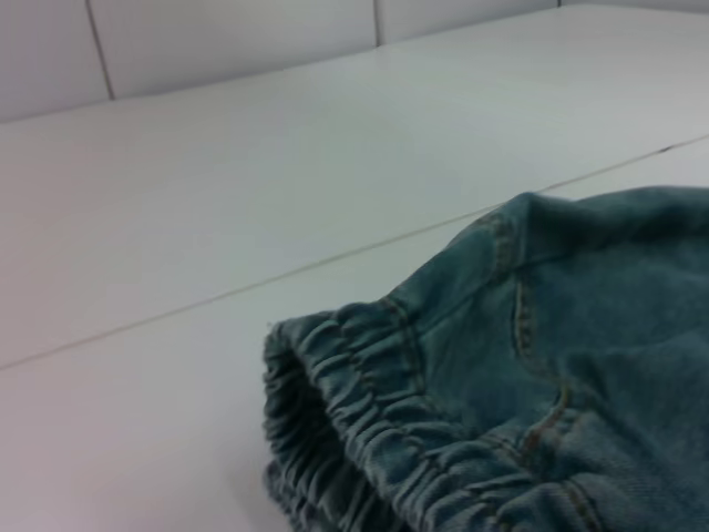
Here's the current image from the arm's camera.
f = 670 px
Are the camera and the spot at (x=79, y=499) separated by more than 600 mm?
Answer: nope
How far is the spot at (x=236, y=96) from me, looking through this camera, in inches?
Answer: 33.4 in from the camera.
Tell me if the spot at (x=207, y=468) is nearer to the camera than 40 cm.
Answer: yep
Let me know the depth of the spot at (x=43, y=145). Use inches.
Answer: The camera is 29.1 in from the spot at (x=43, y=145).
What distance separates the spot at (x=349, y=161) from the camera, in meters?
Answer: Its depth is about 0.582 m.
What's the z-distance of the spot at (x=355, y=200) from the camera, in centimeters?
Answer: Depth: 50.2 cm.
